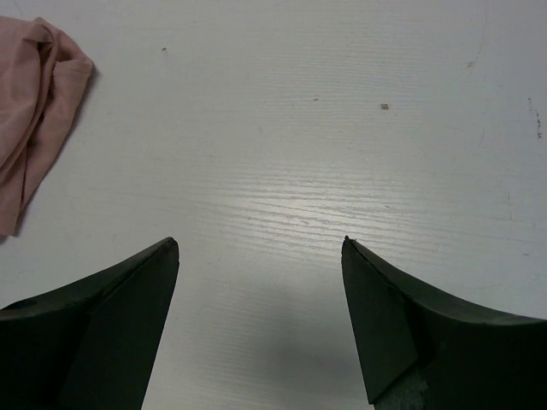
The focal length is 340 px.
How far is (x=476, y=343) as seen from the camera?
2.04 inches

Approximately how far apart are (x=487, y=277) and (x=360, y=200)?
0.341ft

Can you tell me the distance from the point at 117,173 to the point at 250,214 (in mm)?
129

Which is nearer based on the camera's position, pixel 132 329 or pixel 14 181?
pixel 132 329

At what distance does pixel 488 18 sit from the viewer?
0.870ft

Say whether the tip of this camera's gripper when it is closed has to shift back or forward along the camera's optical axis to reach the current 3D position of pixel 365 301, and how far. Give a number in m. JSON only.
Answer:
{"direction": "back", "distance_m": 0.037}

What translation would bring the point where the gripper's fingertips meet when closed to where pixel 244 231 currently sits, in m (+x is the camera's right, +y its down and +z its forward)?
(-0.017, 0.001, 0.120)

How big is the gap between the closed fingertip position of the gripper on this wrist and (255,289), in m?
0.120

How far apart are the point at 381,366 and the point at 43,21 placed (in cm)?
42.6

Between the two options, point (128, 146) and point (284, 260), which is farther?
point (128, 146)

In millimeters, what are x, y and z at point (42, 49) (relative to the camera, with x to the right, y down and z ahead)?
(-211, -147, 301)

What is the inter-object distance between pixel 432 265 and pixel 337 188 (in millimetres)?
90

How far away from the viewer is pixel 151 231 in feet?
0.928

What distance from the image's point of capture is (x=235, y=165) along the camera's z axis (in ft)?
0.920

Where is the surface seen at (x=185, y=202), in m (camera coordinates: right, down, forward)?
(-0.074, -0.006, 0.282)

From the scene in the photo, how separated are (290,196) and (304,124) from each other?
62 millimetres

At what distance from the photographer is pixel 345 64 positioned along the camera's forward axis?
0.915 ft

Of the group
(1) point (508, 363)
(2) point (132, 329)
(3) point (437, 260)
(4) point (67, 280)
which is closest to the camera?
(1) point (508, 363)

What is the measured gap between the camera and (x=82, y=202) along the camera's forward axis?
0.981 feet

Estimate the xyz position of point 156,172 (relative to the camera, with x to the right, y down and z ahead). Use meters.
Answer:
(-0.102, -0.032, 0.291)

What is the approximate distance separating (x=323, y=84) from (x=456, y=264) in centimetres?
17.4

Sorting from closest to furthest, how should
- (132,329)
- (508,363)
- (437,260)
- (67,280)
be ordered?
(508,363) → (132,329) → (437,260) → (67,280)

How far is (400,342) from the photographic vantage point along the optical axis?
0.268 feet

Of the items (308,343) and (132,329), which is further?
(308,343)

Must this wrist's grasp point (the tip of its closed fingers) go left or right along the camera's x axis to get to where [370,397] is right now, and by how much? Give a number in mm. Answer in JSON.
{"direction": "right", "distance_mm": 38}

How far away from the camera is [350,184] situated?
26.2cm

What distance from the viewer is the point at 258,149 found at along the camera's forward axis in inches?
11.00
